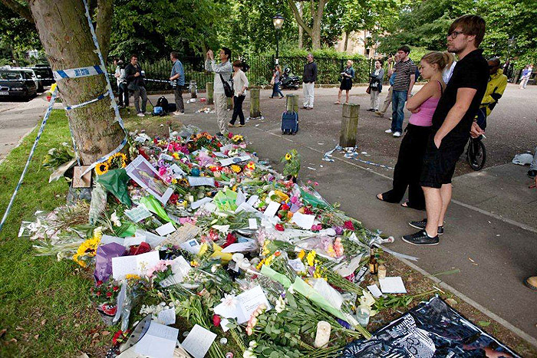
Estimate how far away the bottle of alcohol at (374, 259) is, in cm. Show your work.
Edges: (373, 247), (373, 274)
Real span: about 25.8 cm
Span in pixels = 274 - 247 = 27 px
Focal length: about 310 px
Distance from the camera = focal length * real span / span in pixels = 310 * 25.8 / 27 = 296.2 cm
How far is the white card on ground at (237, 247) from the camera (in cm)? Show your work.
Edges: (222, 251), (257, 244)
Real span: about 35.2 cm
Span in pixels = sqrt((257 - 222)^2 + (251 - 244)^2) = 36 px
Distance from the camera = focal length * real span / span in pixels = 310 * 35.2 / 36 = 303.1 cm
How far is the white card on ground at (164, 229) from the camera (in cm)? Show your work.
Edges: (158, 234), (173, 225)
Real span: about 20.3 cm
Span in pixels = sqrt((173 - 158)^2 + (234 - 225)^2) = 17 px
Distance from the camera = focal length * real span / span in pixels = 310 * 20.3 / 17 = 370.2 cm
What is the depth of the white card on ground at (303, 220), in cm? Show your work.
Edges: (291, 218), (314, 223)
Real span: about 25.8 cm
Span in pixels = sqrt((314 - 291)^2 + (223 - 218)^2) = 24 px
Distance from the camera = focal length * real span / span in pixels = 310 * 25.8 / 24 = 333.2 cm
